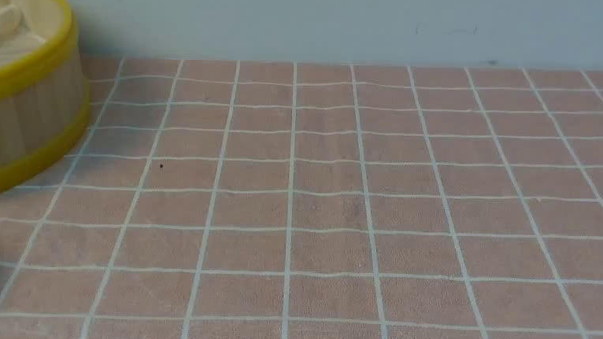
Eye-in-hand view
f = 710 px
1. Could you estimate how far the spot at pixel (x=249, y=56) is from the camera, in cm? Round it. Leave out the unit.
62
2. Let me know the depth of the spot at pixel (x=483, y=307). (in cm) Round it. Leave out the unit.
36
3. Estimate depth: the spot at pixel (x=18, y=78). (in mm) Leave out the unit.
425
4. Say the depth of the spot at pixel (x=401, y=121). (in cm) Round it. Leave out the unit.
53
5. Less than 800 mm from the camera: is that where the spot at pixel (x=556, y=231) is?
Yes.
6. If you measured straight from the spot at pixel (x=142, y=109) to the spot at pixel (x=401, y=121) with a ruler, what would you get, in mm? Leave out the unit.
192
